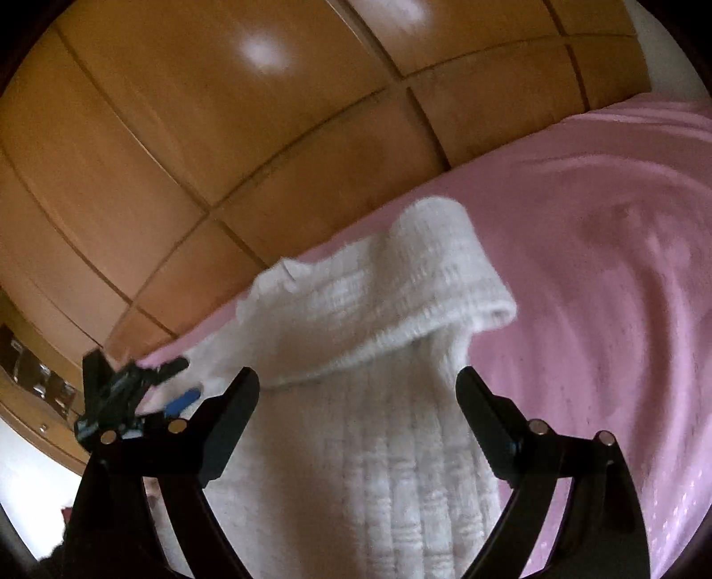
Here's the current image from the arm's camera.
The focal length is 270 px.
**Which is the more distant of the point at <504, 386> and the point at <150, 123>? Answer in JSON.**
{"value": "point at <150, 123>"}

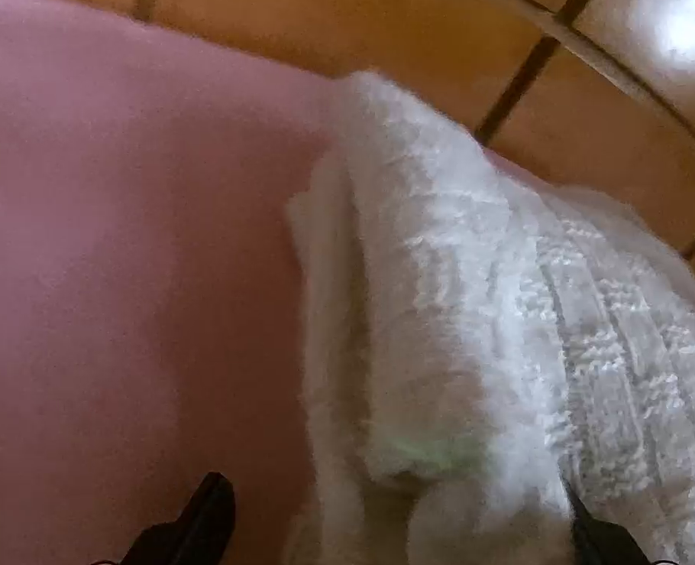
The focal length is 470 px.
**Which is the more distant of the point at <251, 342> and the point at <413, 485>? Answer in JSON.**
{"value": "point at <251, 342>"}

